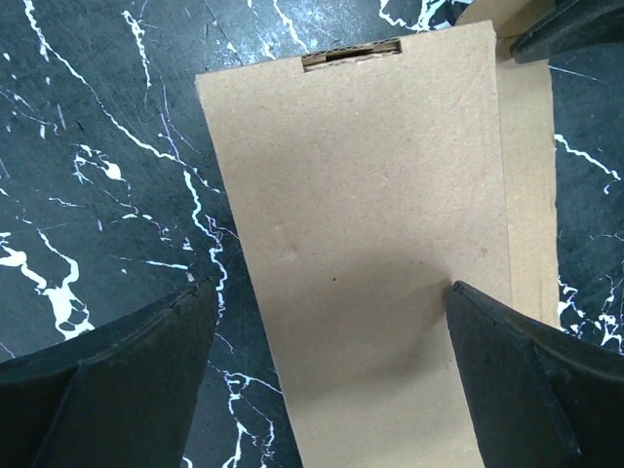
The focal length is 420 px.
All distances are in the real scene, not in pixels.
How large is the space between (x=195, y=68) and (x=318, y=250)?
9.0cm

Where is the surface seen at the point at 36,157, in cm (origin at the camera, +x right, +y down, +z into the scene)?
(-10.8, -3.0, 17.2)

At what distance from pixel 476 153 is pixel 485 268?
0.040 metres

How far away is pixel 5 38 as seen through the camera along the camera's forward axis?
16.0cm

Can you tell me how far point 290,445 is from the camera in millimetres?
221

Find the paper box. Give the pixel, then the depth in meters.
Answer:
(370, 214), 0.135 meters

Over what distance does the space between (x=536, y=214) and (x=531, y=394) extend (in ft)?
0.450

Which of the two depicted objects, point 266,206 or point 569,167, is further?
point 569,167

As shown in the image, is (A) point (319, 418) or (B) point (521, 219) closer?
(A) point (319, 418)

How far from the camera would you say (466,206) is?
5.41 inches

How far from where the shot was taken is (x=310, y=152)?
0.420ft

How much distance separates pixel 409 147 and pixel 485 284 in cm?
5.6

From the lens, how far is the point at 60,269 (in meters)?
0.185

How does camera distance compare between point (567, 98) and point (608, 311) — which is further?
point (608, 311)

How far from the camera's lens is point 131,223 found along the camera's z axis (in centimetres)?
18.3

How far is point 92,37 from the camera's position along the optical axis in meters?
0.162

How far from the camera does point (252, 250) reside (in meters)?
0.137

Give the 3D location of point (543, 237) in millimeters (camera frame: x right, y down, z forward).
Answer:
(114, 2, 201)
